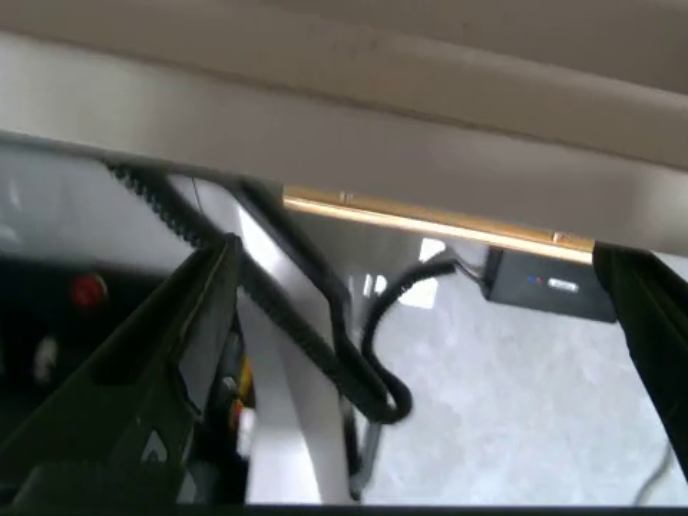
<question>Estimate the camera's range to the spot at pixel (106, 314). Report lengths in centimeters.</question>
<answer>46.8</answer>
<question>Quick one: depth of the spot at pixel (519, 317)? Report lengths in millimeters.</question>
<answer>730</answer>
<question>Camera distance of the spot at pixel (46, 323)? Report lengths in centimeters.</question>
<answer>48.0</answer>
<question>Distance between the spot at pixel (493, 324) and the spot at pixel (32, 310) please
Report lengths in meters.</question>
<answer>0.603</answer>
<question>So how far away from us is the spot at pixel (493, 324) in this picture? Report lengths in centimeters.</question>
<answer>73.6</answer>
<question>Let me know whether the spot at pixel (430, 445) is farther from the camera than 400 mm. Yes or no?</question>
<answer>yes</answer>
